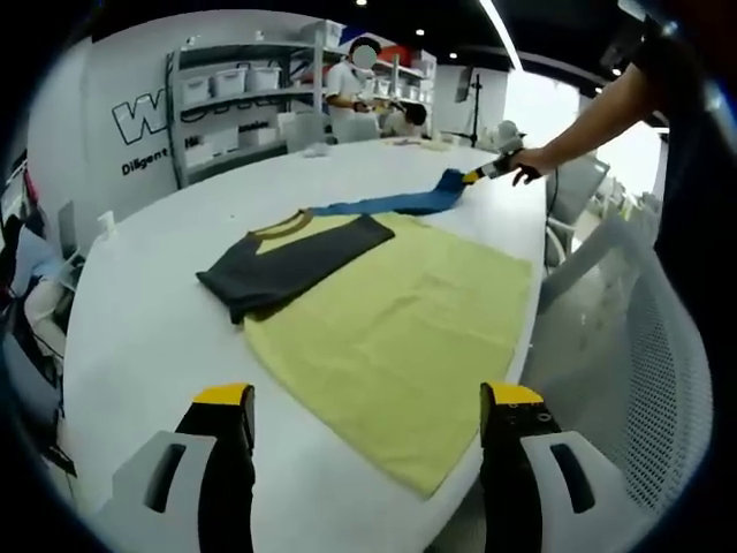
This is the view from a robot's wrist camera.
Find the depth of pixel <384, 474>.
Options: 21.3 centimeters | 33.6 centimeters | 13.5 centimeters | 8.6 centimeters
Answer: 13.5 centimeters
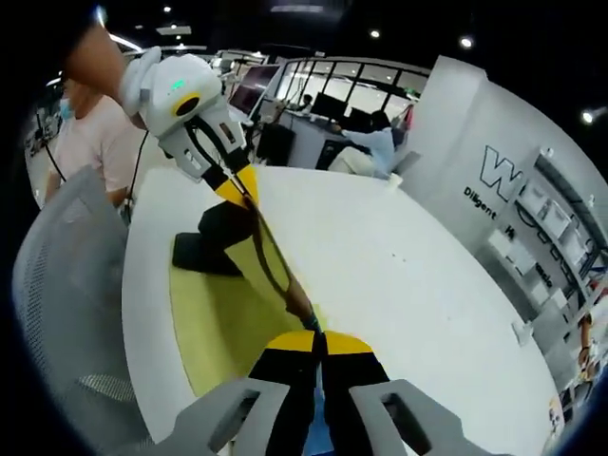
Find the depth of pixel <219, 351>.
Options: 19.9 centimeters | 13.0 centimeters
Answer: 19.9 centimeters
